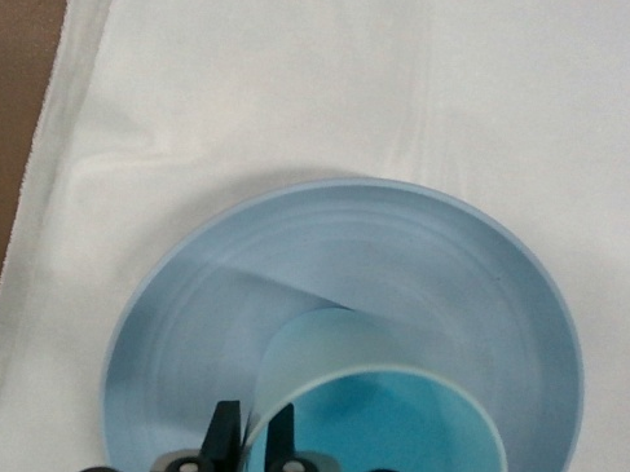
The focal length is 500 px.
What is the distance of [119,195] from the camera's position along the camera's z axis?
19.8 centimetres

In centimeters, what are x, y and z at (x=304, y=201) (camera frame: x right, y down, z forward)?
(-0.5, -1.4, 20.3)

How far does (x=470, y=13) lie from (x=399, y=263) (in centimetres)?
10.2

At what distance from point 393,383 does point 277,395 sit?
3.02 inches

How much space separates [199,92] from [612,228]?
18.5 centimetres

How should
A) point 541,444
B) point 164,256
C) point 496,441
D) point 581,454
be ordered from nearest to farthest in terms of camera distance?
point 496,441, point 164,256, point 541,444, point 581,454

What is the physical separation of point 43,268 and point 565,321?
0.223m

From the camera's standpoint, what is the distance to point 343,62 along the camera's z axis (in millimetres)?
200

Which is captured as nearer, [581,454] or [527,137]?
[527,137]

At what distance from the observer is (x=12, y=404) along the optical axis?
0.682 ft

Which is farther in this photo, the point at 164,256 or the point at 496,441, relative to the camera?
the point at 164,256

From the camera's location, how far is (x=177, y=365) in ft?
0.676

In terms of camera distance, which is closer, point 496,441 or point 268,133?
point 496,441

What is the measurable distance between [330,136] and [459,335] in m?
0.102

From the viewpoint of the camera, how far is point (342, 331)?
18.8 cm

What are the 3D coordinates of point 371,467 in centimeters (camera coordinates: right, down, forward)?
(2.2, 9.0, 19.2)

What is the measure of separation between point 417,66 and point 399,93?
0.012 metres

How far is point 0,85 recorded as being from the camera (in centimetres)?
18.8

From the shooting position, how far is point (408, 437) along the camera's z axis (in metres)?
0.189

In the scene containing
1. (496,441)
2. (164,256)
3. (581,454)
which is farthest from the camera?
(581,454)

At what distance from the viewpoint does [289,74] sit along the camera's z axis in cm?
19.8

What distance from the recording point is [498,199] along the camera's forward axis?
21.8 cm

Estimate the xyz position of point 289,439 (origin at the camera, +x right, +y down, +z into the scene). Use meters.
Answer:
(-0.007, 0.055, 0.134)
